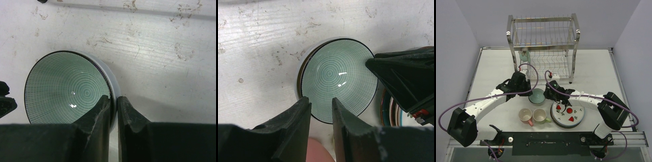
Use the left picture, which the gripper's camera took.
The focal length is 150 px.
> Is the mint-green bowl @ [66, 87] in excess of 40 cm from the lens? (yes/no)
no
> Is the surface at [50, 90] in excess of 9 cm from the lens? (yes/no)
yes
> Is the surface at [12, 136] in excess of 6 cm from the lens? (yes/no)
no
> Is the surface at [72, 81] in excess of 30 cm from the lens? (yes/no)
no
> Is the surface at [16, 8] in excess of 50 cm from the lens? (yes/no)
no
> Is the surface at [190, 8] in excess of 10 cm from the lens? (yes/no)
yes
